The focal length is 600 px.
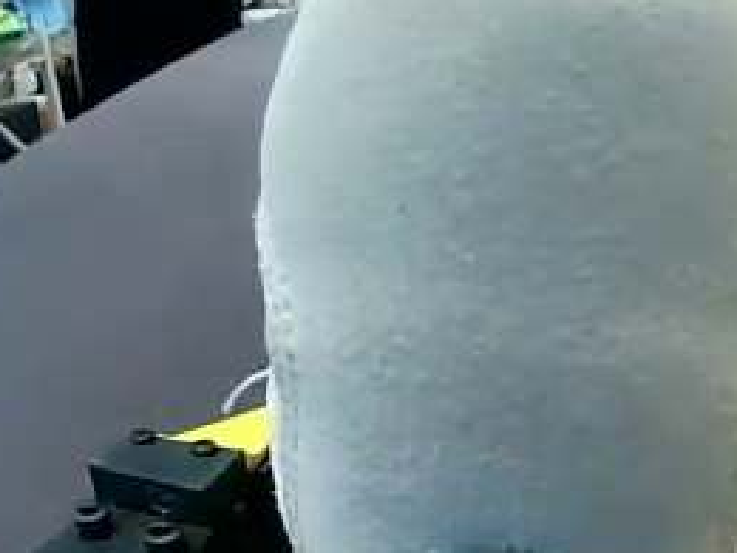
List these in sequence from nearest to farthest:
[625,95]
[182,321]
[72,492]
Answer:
[625,95] → [72,492] → [182,321]

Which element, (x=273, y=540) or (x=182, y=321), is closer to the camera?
(x=273, y=540)

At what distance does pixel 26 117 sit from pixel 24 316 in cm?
207.2

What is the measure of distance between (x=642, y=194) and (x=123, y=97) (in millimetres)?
578

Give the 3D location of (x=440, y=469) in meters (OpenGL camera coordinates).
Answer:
(0.007, -0.020, -0.059)

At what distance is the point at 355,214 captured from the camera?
61mm

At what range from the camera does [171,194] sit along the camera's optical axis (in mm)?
314

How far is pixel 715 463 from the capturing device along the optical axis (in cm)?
5.4

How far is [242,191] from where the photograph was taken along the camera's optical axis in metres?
0.306

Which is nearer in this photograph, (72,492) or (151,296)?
(72,492)

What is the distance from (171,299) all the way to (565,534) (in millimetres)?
197

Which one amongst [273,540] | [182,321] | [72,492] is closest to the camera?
[273,540]

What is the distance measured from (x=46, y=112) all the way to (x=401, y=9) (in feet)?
7.588

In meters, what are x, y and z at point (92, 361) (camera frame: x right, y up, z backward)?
(-0.101, -0.033, -0.199)

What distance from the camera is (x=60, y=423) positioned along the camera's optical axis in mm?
173

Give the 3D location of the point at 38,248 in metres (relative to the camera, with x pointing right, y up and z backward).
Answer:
(-0.177, 0.008, -0.281)

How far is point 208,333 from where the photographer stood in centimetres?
20.6

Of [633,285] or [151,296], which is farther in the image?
[151,296]

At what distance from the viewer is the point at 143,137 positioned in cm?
41.5

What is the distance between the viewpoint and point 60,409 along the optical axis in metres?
0.179

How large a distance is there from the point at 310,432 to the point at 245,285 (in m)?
0.168

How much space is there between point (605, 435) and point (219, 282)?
197 mm

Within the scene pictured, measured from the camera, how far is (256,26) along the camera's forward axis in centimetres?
79.9
